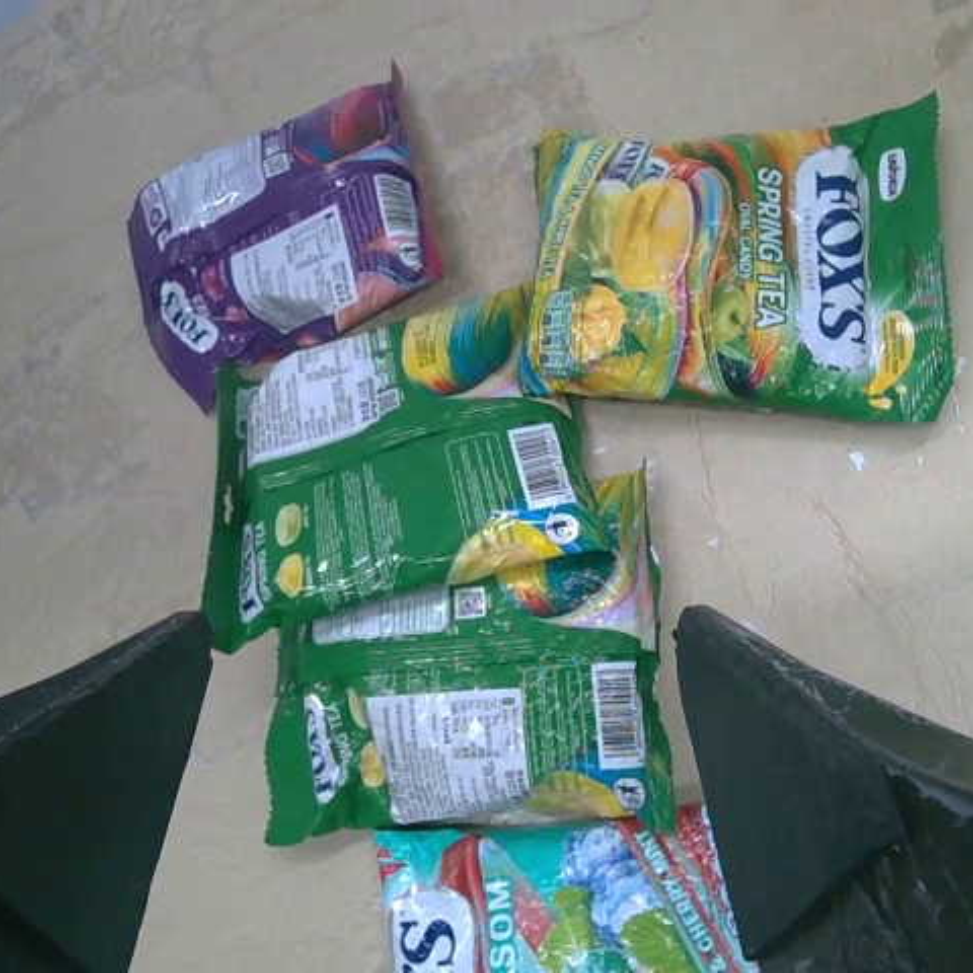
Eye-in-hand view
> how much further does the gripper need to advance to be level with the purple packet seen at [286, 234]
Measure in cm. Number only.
25.3
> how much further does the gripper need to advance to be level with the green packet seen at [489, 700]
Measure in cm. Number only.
5.5
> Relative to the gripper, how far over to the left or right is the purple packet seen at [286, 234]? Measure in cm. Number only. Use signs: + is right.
-8.2
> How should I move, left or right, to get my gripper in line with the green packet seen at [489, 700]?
right
